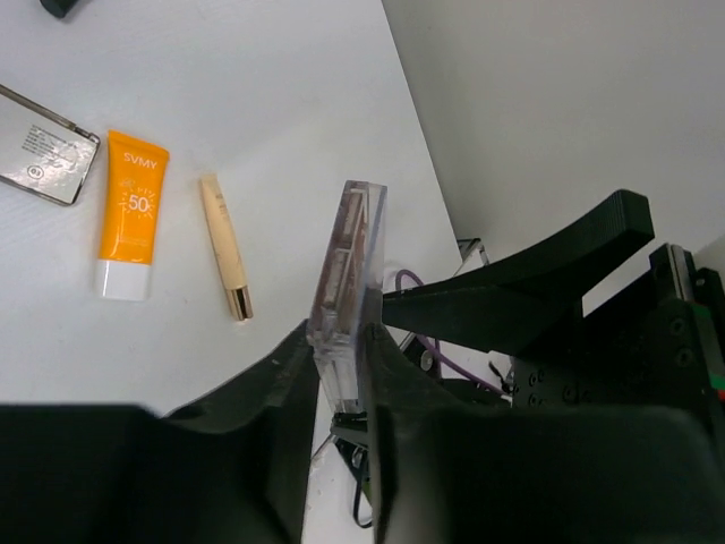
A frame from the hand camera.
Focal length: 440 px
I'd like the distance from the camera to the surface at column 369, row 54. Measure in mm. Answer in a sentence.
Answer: The surface at column 369, row 54 appears at a camera distance of 515 mm.
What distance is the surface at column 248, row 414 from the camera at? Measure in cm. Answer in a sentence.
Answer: In this image, the depth of the surface at column 248, row 414 is roughly 7.2 cm.
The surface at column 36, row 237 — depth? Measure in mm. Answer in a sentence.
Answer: Measured from the camera, the surface at column 36, row 237 is 277 mm away.
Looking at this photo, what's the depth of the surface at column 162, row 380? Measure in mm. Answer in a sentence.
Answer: The estimated depth of the surface at column 162, row 380 from the camera is 341 mm.
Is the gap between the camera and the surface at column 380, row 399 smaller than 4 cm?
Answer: no
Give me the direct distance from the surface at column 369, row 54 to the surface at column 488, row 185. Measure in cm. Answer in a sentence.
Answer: The 3D distance between the surface at column 369, row 54 and the surface at column 488, row 185 comes to 26.8 cm.
